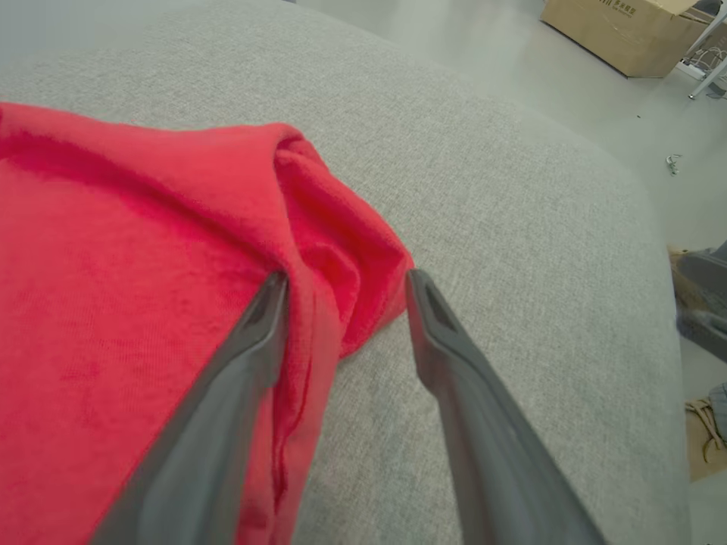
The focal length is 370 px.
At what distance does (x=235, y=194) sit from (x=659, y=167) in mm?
1520

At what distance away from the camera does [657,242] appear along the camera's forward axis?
0.30m

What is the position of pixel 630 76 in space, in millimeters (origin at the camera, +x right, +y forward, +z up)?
(1218, 1698, 897)

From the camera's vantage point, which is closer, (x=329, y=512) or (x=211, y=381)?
(x=211, y=381)

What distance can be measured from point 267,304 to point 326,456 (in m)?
0.06

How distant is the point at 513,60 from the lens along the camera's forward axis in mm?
1510

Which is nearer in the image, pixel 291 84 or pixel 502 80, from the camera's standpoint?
pixel 291 84

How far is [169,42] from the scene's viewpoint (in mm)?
259

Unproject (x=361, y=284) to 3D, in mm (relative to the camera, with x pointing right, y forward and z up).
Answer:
(-1, 144, -4)

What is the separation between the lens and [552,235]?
0.791 ft

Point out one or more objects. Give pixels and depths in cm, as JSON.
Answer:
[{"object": "cardboard box", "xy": [632, 35], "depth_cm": 160.4}]

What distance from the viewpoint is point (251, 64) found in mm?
264

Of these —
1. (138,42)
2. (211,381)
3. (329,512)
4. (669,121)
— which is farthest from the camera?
(669,121)

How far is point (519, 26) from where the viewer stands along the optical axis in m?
1.81

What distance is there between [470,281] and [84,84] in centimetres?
25.3

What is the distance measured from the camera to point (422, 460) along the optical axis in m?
0.13

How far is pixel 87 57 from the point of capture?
8.96 inches

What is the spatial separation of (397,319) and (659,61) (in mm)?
2282
